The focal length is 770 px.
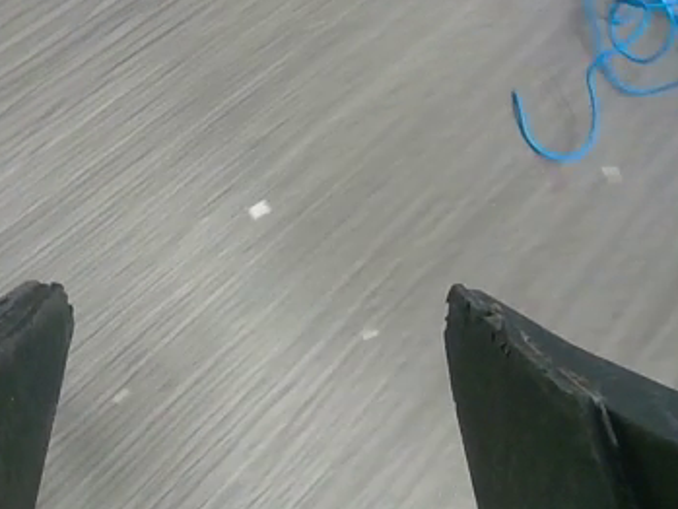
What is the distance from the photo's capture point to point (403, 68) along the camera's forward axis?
1.042ft

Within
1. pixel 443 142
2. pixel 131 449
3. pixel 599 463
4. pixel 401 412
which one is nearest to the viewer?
pixel 599 463

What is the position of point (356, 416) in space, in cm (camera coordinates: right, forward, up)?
(0.6, 27.8, -5.8)

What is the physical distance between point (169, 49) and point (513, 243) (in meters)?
0.164

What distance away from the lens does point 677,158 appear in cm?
39.7

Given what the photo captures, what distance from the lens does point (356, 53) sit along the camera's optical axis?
307 millimetres

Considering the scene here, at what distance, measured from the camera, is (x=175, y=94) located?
0.264 meters

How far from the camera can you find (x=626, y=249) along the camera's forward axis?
1.199 feet

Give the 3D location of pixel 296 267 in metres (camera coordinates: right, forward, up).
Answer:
(-0.016, 0.276, -0.004)

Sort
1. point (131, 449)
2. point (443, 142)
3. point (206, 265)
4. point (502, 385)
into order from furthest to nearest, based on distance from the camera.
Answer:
point (443, 142), point (206, 265), point (131, 449), point (502, 385)

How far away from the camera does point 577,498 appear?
0.300 feet

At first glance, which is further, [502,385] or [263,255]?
[263,255]

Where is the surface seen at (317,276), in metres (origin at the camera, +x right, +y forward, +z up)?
(-0.008, 0.280, -0.008)

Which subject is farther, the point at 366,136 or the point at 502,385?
the point at 366,136

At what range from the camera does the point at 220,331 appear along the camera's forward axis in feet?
0.845

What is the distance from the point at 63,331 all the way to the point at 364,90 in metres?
0.191

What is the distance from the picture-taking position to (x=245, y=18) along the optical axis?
0.284 metres

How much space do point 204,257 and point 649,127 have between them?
0.815 ft

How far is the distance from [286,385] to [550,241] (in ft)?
0.469

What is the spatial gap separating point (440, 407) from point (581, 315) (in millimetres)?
87

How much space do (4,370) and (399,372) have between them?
0.197 m

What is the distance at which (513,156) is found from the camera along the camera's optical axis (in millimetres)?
340

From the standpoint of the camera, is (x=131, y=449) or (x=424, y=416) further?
(x=424, y=416)
